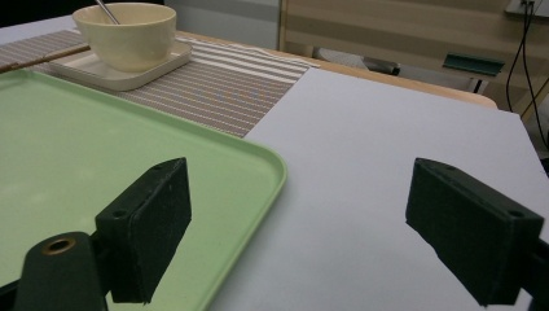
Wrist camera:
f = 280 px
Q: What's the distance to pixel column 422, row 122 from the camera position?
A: 317 millimetres
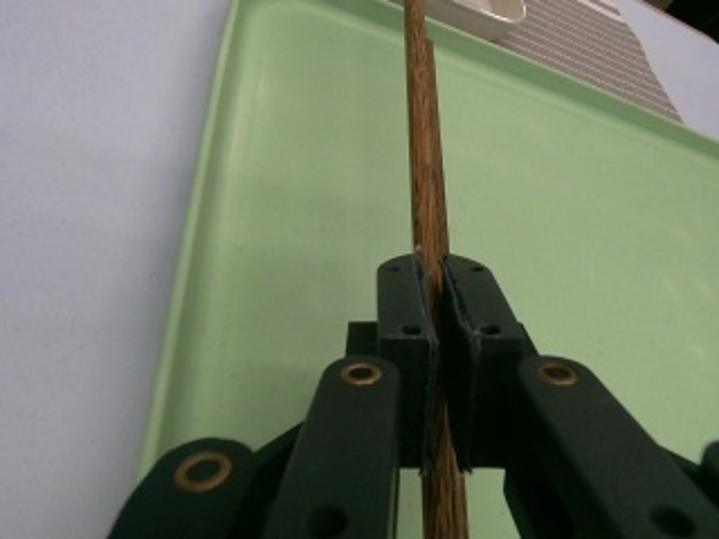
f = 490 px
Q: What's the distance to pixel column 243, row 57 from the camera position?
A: 183 millimetres
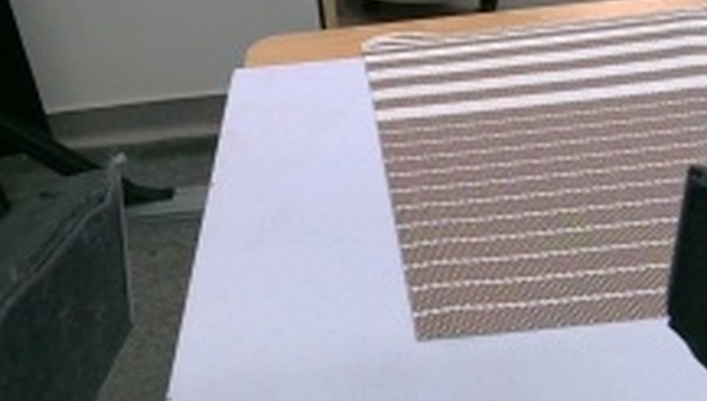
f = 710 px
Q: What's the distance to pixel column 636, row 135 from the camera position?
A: 346 millimetres
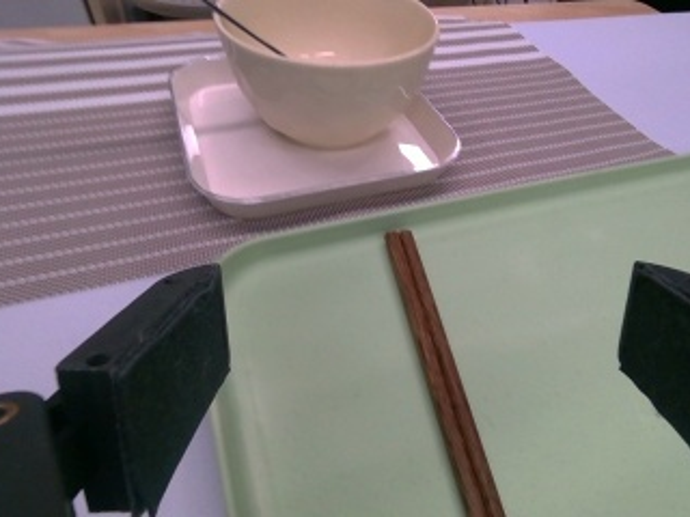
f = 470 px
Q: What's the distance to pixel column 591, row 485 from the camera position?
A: 159 millimetres
